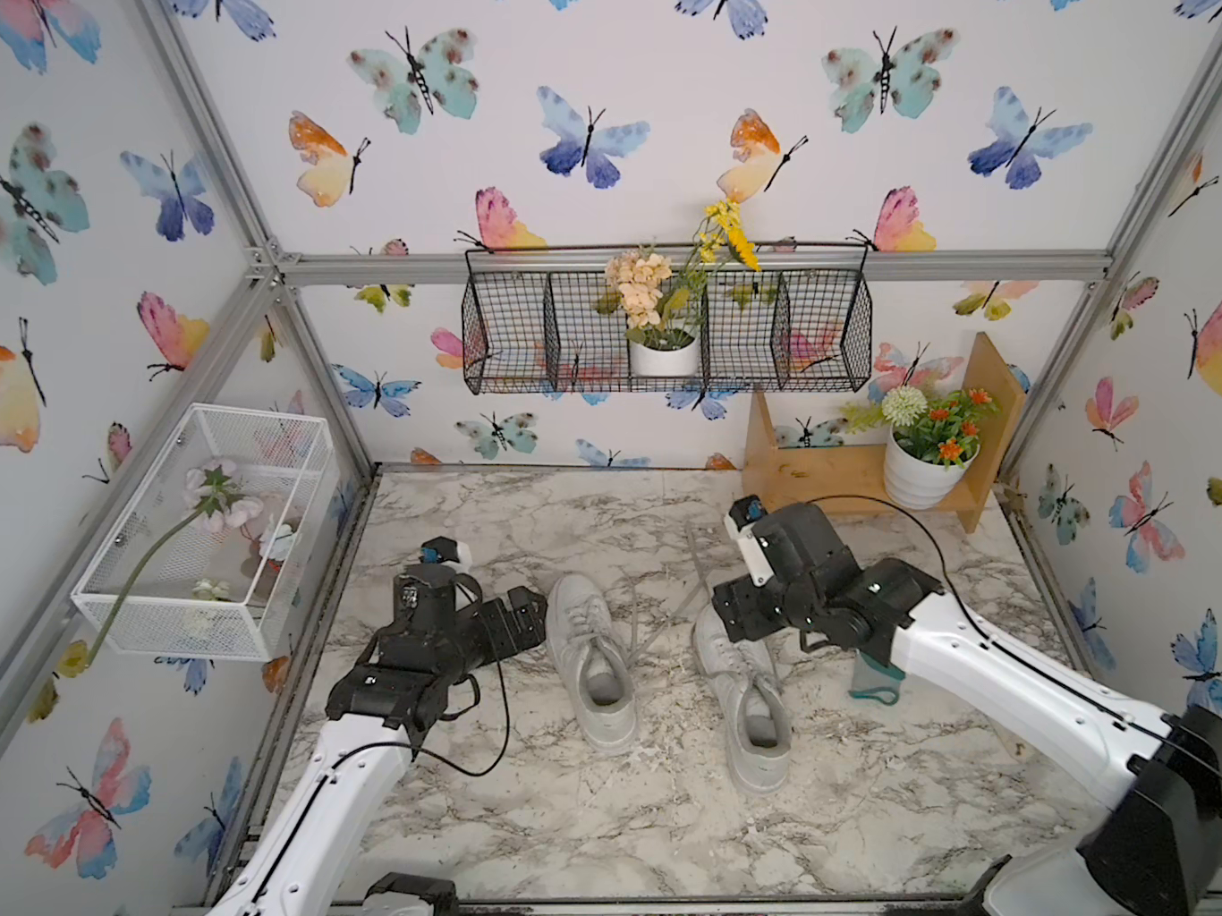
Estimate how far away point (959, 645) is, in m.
0.516
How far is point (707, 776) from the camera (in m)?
0.881
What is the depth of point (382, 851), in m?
0.826
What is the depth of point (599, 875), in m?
0.807
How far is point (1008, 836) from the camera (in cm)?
83.1
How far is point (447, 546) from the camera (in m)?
0.735
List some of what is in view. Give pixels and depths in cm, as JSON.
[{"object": "white pot orange flowers", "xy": [931, 439], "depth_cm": 99.9}, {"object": "white wire mesh basket", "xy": [249, 496], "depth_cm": 76.6}]
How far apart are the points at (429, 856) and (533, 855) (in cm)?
12.7
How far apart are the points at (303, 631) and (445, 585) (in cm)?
59.2
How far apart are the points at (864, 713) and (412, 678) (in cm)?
63.0
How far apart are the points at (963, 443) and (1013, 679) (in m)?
0.569
